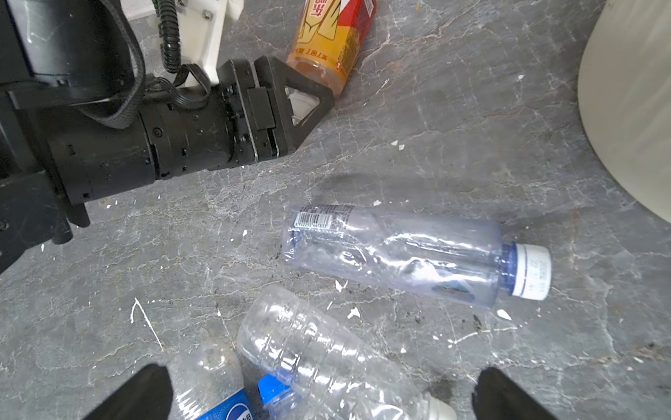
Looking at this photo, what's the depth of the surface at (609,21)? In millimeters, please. Approx. 195 mm
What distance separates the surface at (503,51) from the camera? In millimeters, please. Approx. 272 mm
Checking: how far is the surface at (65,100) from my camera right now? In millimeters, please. Approx. 140 mm
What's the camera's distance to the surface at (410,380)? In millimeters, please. Approx. 225 mm
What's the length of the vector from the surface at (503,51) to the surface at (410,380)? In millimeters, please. Approx. 258 mm
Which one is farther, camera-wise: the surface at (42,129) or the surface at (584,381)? The surface at (584,381)
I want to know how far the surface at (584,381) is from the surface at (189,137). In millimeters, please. Approx. 295 mm
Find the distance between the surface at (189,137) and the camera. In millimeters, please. Approx. 198 mm
